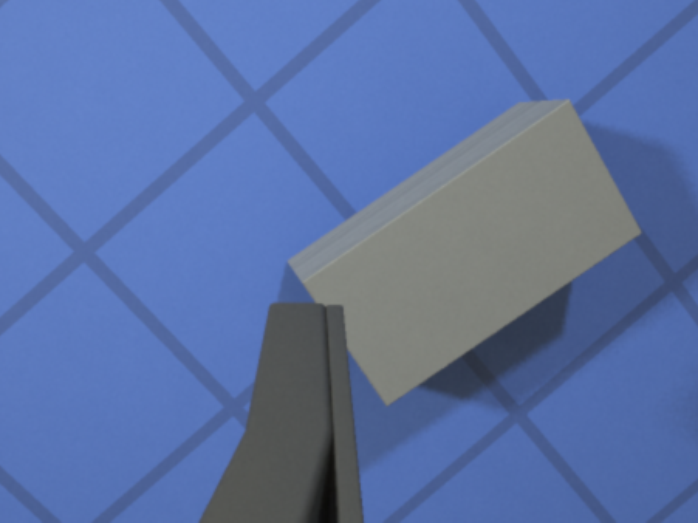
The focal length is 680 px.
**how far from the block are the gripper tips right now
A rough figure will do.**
6 centimetres.

